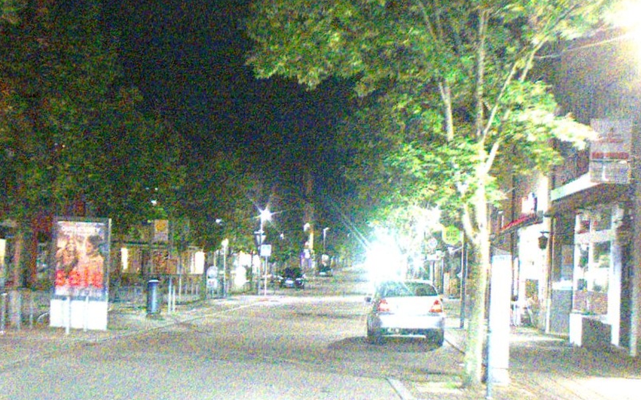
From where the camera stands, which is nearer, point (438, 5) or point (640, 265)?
point (438, 5)

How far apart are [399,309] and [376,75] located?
438 inches

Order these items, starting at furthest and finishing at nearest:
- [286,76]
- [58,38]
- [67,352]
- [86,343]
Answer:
[58,38]
[86,343]
[67,352]
[286,76]

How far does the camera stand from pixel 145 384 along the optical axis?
1722 centimetres

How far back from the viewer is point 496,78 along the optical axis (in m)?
20.0

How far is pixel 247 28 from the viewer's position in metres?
17.7

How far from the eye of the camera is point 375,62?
63.5 feet

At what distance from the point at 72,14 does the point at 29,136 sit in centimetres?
290

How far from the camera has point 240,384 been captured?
1779 cm

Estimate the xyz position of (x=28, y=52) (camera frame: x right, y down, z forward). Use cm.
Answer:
(-681, -329, 2994)

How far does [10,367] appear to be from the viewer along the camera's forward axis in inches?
774

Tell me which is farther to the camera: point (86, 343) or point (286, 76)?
point (86, 343)

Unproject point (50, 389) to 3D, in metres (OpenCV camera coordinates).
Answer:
(-3.44, 2.29, 16.17)

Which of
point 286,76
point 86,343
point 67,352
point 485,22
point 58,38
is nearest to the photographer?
point 286,76

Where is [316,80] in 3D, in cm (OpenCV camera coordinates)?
(-6, -149, 1717)

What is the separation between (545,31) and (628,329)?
13.4 meters

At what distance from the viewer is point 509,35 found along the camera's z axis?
18960 mm

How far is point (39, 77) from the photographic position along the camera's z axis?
1201 inches

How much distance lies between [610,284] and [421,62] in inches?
539

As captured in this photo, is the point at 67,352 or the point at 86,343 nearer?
the point at 67,352

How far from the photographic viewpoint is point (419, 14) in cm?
1833

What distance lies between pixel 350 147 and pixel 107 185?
7.99 metres

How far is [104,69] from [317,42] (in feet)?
56.2
